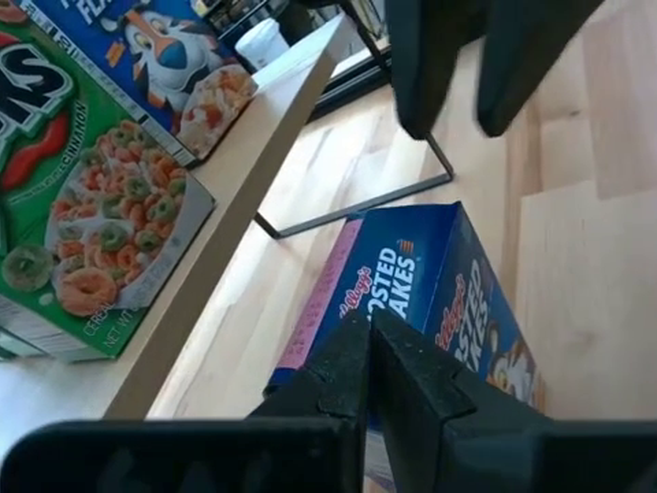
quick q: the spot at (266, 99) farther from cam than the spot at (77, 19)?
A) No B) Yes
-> B
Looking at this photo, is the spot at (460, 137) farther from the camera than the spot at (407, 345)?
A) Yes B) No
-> A
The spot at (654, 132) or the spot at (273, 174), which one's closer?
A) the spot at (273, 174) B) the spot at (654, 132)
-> A
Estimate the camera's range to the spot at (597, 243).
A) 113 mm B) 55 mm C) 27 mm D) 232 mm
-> D
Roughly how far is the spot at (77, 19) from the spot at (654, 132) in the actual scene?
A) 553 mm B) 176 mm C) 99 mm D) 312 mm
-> D
